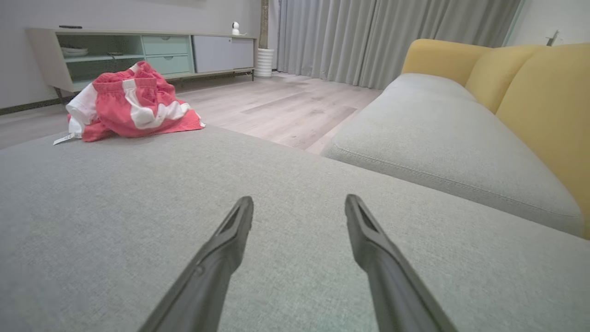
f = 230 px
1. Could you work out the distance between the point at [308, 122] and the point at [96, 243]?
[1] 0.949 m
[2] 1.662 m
2
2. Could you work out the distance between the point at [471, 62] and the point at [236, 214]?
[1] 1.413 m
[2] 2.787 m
2
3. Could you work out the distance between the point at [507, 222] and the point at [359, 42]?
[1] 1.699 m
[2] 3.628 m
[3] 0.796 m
2
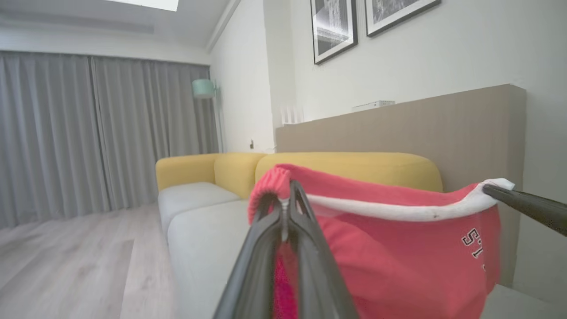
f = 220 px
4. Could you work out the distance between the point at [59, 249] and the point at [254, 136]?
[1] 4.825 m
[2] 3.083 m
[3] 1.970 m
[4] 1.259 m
3
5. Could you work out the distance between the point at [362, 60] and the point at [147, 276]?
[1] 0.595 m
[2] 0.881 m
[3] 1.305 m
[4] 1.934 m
4
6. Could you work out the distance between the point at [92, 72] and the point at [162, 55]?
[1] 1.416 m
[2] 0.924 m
2
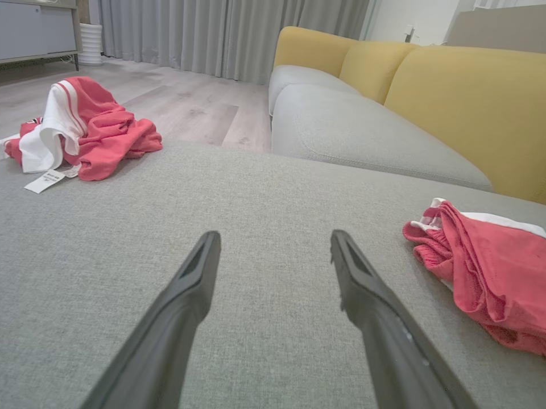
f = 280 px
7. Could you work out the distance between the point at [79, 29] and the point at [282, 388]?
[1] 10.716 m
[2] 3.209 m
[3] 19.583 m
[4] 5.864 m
2
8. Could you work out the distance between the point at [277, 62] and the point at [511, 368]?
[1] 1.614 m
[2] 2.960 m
2
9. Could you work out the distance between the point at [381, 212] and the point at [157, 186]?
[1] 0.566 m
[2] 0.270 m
2
